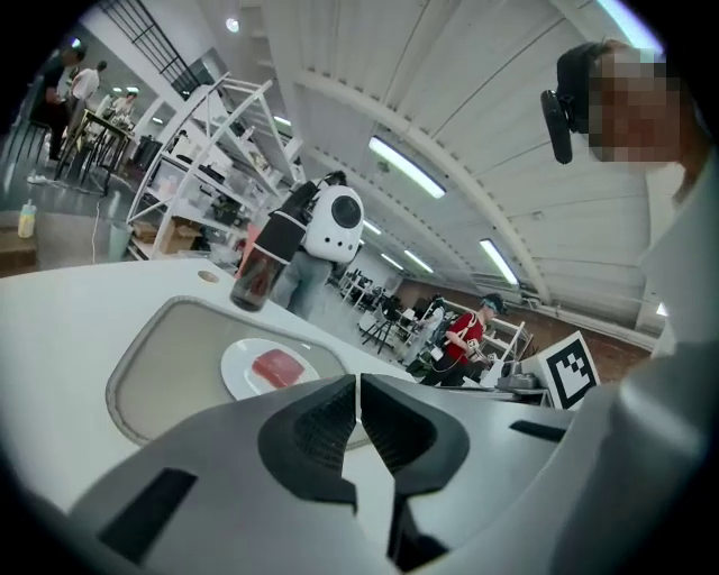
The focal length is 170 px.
Distance of the meat from the lens in feet? Return JSON. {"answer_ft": 0.7}
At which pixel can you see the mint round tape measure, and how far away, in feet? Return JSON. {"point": null, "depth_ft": null}
Please report the distance between the lens and the plate seen at (239, 364). I need it in feet. Return JSON. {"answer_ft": 0.7}
